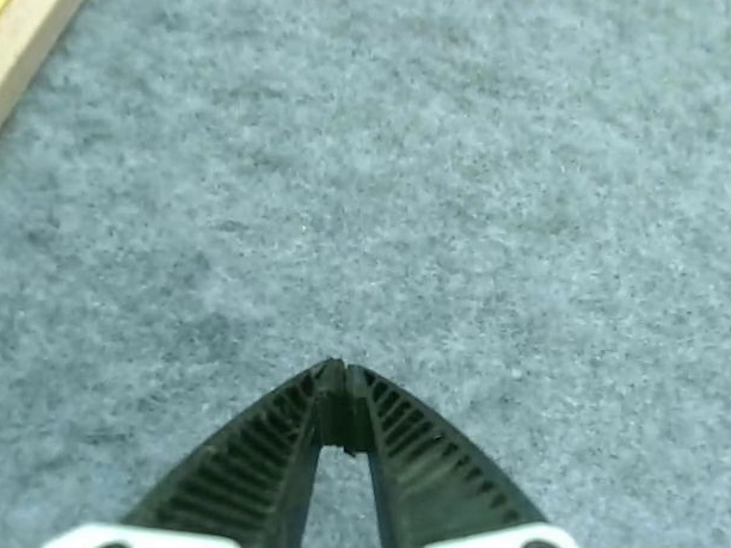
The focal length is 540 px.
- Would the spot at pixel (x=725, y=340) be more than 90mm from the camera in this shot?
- yes
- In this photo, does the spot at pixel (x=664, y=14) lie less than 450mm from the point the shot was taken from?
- yes
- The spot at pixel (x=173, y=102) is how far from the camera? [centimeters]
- Approximately 14.8cm.
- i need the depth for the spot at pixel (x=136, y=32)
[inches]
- Roughly 5.9in from the viewpoint.
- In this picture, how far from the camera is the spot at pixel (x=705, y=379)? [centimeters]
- The spot at pixel (x=705, y=379) sits about 16.0cm away.
